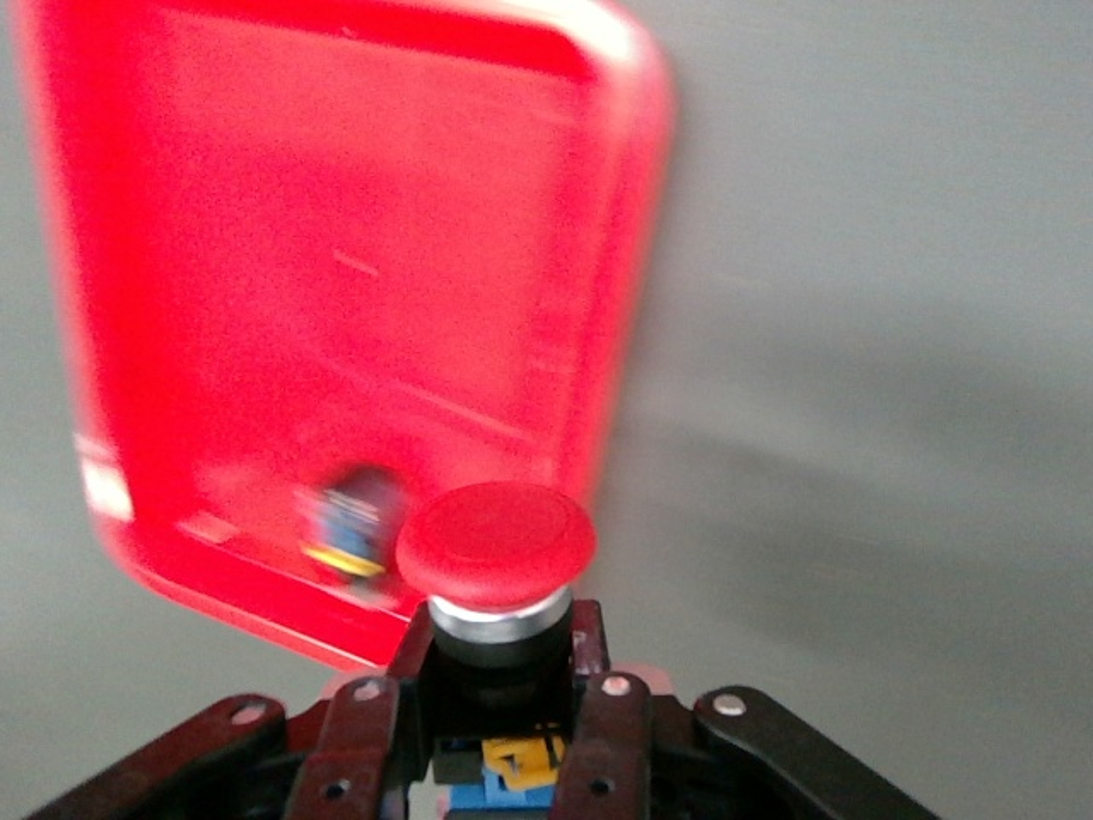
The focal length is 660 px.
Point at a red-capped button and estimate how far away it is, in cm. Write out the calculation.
Position in the image: (499, 545)
Edge pixels: (398, 546), (593, 546)
Size in the image = 593 - 398 = 195 px
Physical size ≈ 3.7 cm
Depth = focal length × physical size / size in the image = 660 × 3.7 / 195 = 12.5 cm
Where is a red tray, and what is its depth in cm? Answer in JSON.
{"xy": [350, 222], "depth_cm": 29.2}
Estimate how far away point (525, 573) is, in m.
0.12
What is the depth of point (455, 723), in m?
0.13
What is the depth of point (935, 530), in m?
0.27
